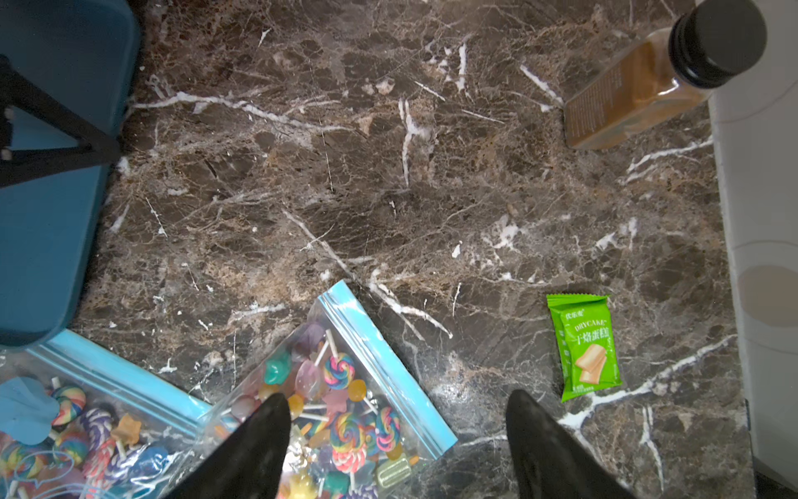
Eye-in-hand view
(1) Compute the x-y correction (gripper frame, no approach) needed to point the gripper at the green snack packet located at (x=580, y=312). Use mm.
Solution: right 148 mm, down 58 mm
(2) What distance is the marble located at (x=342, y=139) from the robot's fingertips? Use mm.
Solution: approx. 202 mm
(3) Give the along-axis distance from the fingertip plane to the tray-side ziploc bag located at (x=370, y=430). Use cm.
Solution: approx. 7.3 cm
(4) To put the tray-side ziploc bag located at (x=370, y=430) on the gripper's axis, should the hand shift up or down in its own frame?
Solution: down
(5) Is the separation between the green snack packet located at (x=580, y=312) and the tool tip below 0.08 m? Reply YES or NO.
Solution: NO
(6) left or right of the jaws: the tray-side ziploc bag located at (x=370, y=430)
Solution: left
